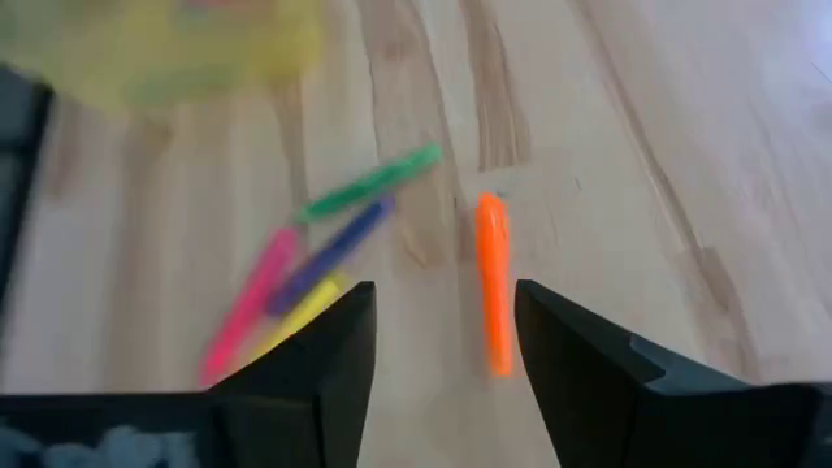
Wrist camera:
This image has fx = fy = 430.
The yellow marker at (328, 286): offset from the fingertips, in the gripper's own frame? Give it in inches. Go 2.1 inches left, 1.9 inches down and 3.9 inches forward.
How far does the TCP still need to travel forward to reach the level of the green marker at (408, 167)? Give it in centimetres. About 14.0 centimetres.
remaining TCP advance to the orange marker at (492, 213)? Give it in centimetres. That'd be 11.1 centimetres.
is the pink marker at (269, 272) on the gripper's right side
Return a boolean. false
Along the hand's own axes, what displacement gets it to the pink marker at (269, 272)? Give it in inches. The hand-frame displacement from the fingertips to the pink marker at (269, 272) is 3.5 inches left, 1.8 inches down and 4.3 inches forward.
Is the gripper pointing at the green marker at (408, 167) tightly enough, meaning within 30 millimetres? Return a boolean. true
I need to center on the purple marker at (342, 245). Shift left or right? Left.
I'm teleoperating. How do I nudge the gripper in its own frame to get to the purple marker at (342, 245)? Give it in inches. The fingertips will meet the purple marker at (342, 245) after a gripper-frame move of 1.9 inches left, 1.2 inches down and 4.5 inches forward.
